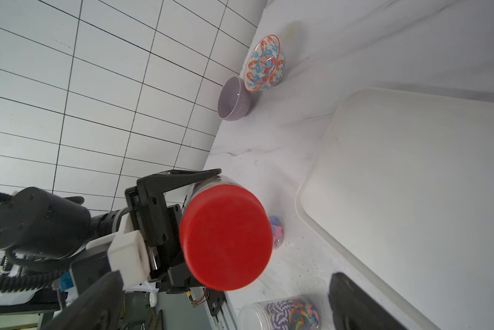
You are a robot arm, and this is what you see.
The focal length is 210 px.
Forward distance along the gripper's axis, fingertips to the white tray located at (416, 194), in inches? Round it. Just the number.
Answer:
6
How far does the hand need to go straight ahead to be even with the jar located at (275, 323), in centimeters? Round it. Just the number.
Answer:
10
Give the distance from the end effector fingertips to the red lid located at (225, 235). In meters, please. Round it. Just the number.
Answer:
0.05
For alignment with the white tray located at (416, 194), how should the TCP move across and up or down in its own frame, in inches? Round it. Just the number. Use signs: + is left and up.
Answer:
[-9, -2]
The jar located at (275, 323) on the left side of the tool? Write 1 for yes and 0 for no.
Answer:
0
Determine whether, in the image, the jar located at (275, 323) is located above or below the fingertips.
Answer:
below
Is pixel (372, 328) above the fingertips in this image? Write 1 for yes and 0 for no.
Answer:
0
